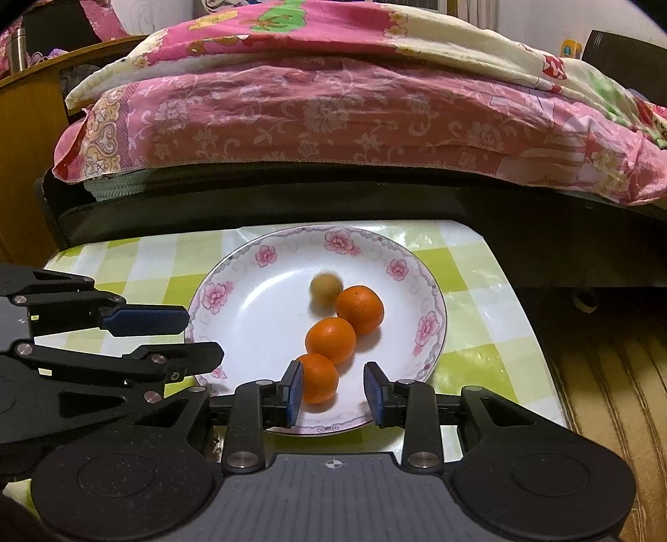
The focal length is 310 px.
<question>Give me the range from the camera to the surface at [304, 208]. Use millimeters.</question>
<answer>306 mm</answer>
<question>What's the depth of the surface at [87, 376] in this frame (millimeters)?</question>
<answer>83 mm</answer>
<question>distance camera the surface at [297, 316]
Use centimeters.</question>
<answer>23.5 cm</answer>
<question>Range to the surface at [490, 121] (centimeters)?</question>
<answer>24.7 cm</answer>
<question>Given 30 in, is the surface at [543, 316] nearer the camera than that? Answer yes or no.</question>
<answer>yes</answer>
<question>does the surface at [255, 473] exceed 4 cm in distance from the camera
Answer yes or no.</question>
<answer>yes</answer>
